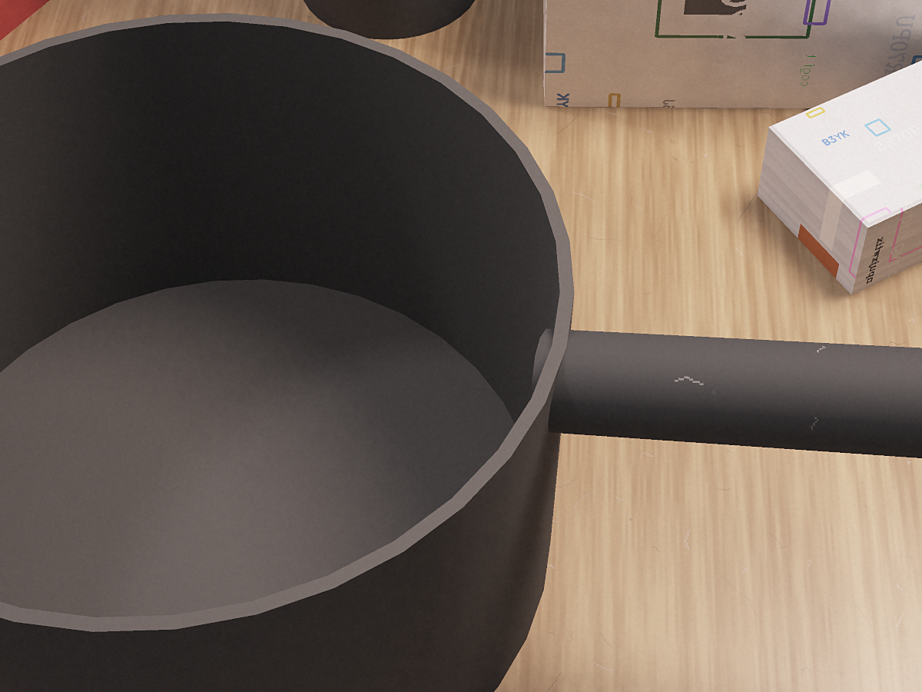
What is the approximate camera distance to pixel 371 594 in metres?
0.33

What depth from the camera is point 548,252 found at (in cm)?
38.6

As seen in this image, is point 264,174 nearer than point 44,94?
No

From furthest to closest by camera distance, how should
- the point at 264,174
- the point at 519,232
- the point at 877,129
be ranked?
the point at 877,129
the point at 264,174
the point at 519,232

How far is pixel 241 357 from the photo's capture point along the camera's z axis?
474mm

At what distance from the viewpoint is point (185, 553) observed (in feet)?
1.43

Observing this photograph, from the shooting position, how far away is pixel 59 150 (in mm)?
440

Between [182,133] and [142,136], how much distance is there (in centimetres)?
1.0

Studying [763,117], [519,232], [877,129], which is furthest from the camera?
[763,117]

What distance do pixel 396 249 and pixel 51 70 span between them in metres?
0.10

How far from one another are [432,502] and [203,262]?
0.324ft

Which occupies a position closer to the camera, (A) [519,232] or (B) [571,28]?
(A) [519,232]

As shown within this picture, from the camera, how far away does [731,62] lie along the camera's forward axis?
52.3 cm

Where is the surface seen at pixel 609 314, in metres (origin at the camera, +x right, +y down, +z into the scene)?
(0.041, -0.009, 0.487)

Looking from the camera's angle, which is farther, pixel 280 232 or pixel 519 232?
pixel 280 232

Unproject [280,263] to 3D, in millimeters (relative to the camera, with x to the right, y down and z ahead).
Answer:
(-50, -23, 486)

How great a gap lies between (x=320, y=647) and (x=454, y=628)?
0.04m

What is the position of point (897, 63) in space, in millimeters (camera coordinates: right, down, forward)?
(129, -84, 521)

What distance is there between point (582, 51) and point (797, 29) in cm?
6.3

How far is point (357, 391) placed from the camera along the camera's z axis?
466mm

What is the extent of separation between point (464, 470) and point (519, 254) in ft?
0.22

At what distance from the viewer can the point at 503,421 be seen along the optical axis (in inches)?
18.08

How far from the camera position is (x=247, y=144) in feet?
1.49
